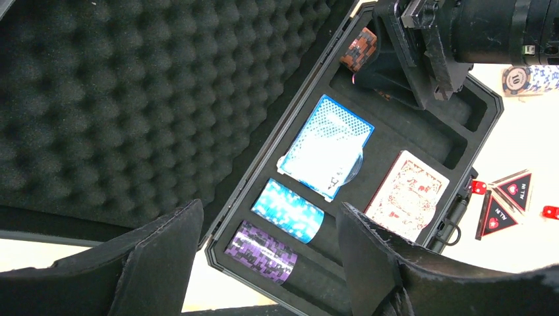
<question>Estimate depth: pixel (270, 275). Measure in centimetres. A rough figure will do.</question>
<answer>28 centimetres</answer>
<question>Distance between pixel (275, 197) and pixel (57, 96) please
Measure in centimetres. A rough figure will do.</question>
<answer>19 centimetres</answer>
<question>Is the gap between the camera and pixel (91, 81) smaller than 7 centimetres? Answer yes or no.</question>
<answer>no</answer>
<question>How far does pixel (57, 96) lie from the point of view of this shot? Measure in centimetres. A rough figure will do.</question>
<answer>16 centimetres</answer>
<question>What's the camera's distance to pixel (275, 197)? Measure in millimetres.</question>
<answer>281 millimetres</answer>
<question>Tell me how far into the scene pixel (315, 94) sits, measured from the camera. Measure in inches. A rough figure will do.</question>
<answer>12 inches</answer>
